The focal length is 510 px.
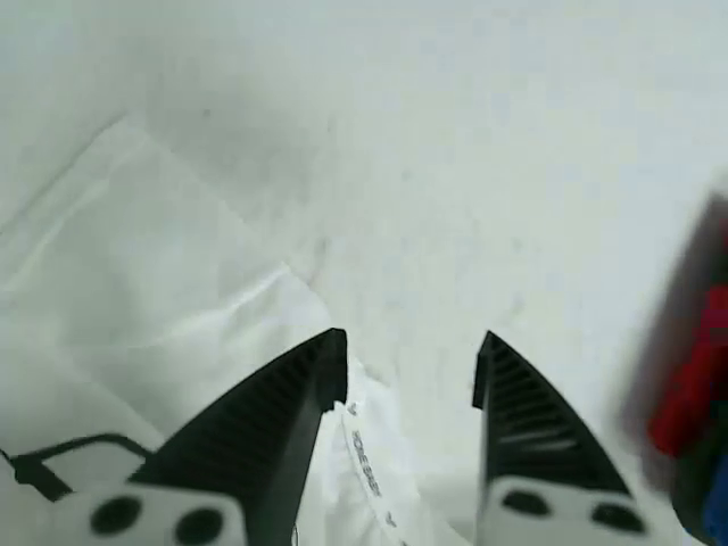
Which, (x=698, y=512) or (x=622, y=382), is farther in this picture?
(x=622, y=382)

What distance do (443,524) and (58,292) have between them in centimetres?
20.4

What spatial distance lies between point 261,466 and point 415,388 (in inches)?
6.26

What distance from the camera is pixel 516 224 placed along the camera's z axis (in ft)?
0.828

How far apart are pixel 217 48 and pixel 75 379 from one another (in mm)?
168

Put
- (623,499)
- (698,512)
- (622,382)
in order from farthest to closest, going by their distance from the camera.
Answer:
(622,382) → (698,512) → (623,499)

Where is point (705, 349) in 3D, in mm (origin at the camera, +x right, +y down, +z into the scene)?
(147, 34, 229)

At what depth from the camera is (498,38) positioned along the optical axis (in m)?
0.263

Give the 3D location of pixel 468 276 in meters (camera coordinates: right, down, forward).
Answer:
(0.045, 0.002, 0.247)

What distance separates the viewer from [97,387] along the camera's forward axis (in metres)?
0.230

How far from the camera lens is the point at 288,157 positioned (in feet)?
0.812

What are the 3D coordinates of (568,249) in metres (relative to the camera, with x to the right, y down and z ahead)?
(0.095, -0.012, 0.253)

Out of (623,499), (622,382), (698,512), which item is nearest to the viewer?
(623,499)

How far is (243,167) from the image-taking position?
245 millimetres

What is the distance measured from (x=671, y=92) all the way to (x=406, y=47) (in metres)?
0.140

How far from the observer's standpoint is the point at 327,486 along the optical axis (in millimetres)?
233

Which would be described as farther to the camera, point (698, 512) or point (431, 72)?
point (431, 72)

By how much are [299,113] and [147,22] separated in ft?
0.282

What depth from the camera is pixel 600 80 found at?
0.265 meters

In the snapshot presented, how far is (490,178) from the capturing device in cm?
25.4

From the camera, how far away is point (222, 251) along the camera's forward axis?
9.43 inches

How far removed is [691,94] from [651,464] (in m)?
0.188
